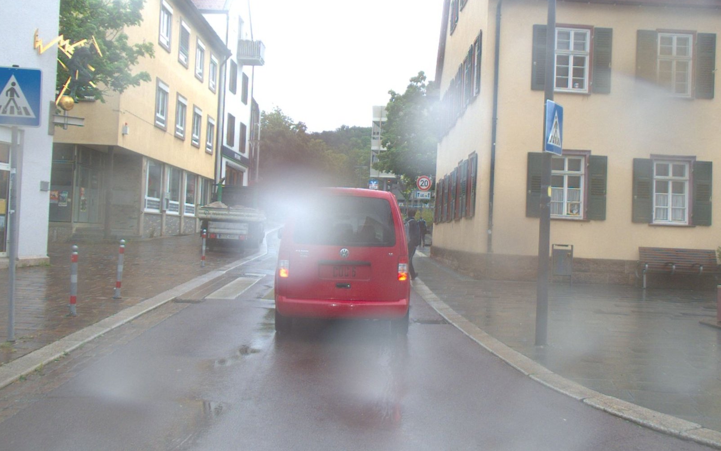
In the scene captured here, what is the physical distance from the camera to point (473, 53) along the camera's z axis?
20224mm

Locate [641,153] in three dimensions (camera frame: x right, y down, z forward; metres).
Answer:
(7.03, -1.71, 17.89)

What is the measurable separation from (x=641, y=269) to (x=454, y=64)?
10.9 m

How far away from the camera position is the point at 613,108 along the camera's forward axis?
59.2 ft

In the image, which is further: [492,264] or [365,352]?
[492,264]

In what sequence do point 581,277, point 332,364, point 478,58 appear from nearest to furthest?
point 332,364 → point 581,277 → point 478,58

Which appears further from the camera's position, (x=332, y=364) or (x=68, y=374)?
(x=68, y=374)

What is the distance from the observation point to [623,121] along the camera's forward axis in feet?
59.2

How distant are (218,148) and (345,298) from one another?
3494 centimetres

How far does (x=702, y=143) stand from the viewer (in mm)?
18003

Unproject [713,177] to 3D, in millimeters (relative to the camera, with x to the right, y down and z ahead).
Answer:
(8857, -1154, 17932)

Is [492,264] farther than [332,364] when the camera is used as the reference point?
Yes

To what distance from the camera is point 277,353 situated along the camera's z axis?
798cm

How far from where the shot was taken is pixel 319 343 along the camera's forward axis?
8467 mm

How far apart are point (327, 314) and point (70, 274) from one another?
146 inches

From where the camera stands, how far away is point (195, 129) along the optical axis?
3712 centimetres

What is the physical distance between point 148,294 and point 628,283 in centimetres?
1165

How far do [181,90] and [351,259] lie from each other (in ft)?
89.6

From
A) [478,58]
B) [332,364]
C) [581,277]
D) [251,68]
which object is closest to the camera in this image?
[332,364]

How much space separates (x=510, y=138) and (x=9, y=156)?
11.5m

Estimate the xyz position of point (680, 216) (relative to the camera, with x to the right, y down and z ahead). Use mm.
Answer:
(8098, -206, 18125)

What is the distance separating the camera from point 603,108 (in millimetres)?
18067

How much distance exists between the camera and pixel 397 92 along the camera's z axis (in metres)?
36.1
